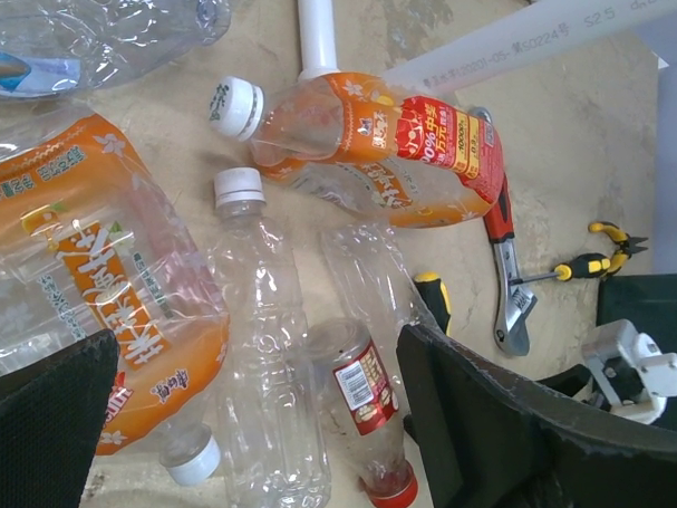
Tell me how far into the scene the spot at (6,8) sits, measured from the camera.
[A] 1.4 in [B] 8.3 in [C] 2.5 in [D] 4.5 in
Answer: [B]
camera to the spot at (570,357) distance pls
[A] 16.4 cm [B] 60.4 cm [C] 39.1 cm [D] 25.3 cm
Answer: [B]
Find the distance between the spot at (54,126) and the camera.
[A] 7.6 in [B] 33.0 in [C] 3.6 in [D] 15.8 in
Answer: [A]
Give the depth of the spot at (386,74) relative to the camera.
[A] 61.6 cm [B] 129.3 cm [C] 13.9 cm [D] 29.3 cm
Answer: [D]
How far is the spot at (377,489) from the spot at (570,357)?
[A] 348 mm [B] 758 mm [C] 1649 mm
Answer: [A]
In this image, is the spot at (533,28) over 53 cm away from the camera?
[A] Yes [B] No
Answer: [B]
